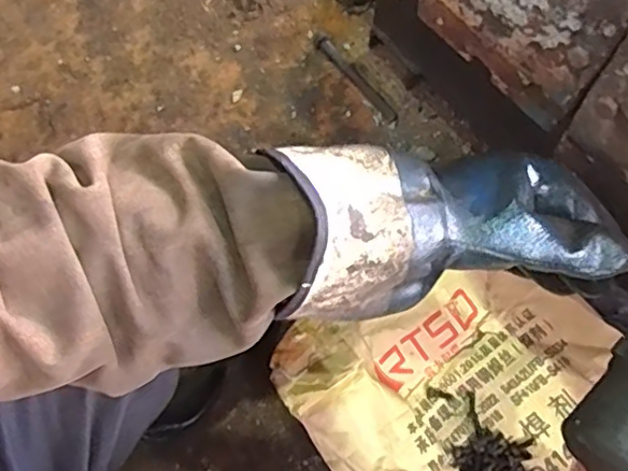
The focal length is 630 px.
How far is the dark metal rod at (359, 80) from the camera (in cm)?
98.3
